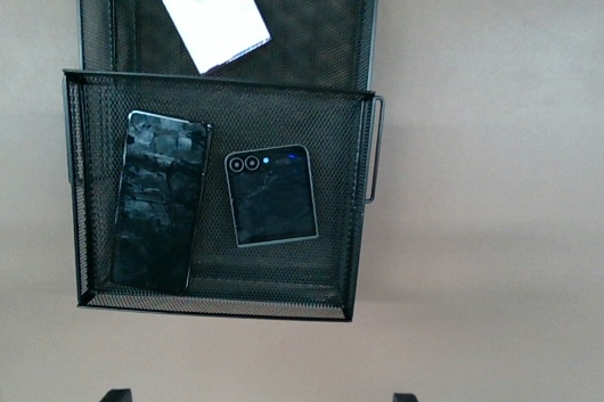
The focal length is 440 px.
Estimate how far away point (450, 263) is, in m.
0.55
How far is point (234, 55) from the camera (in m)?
0.48
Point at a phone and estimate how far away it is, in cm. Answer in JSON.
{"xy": [168, 149], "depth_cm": 38.3}
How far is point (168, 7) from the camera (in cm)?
46.7
